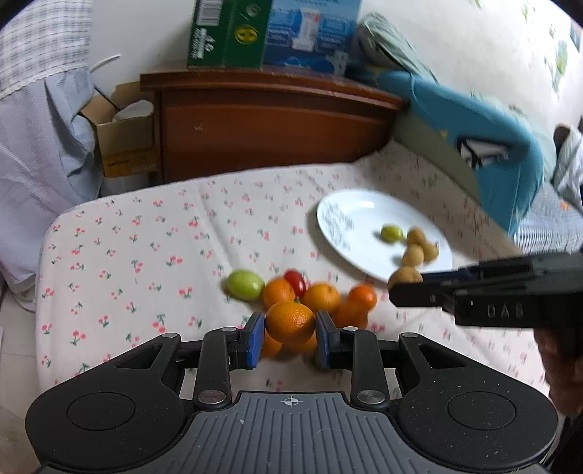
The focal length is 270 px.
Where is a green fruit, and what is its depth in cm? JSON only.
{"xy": [245, 283], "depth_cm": 24.3}
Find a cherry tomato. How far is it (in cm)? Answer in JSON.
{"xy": [296, 282], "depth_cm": 26.3}
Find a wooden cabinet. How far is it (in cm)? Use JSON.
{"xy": [269, 123], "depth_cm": 42.8}
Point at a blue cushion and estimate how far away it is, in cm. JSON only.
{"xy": [484, 145], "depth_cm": 32.9}
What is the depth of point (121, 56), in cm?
50.8
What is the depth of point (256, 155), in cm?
46.3
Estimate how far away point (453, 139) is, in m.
0.382
